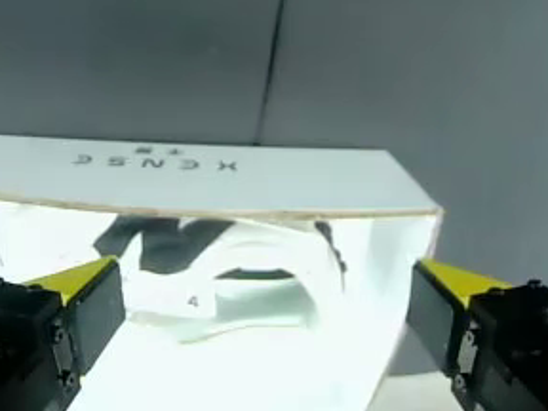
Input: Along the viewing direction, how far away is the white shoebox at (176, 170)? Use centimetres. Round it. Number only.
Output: 27
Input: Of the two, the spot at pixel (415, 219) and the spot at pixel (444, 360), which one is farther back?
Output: spot at pixel (415, 219)
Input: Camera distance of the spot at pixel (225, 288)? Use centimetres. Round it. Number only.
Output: 32
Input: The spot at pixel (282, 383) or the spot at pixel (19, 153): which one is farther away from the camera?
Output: spot at pixel (282, 383)
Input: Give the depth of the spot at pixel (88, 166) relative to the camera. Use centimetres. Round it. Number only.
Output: 26
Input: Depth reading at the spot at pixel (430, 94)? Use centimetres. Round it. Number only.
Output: 31
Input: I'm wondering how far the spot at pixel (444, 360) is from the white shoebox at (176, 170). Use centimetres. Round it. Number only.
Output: 22
